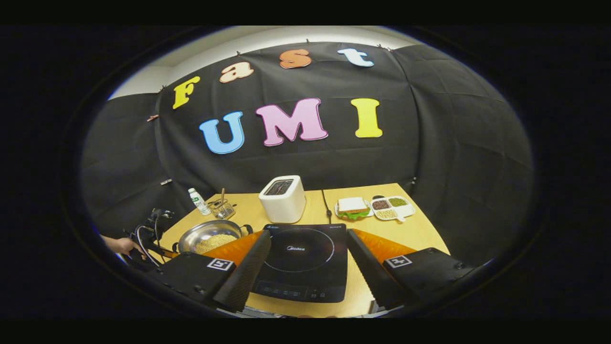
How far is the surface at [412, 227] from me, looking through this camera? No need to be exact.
357 millimetres
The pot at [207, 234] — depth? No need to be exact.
459 millimetres
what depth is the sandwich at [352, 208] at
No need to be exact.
487 millimetres
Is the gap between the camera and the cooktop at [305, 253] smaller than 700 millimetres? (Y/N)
Y
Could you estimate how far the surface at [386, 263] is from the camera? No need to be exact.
66 millimetres
